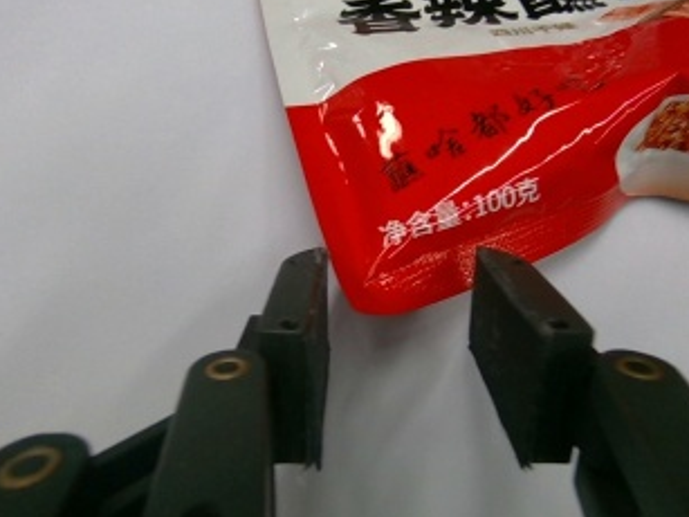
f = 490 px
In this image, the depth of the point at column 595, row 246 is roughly 13 cm.
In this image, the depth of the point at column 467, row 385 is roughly 11 cm.
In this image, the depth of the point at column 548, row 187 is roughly 11 cm.
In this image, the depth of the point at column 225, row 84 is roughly 15 cm.
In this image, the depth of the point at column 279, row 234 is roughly 13 cm.
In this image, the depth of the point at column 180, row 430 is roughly 6 cm.
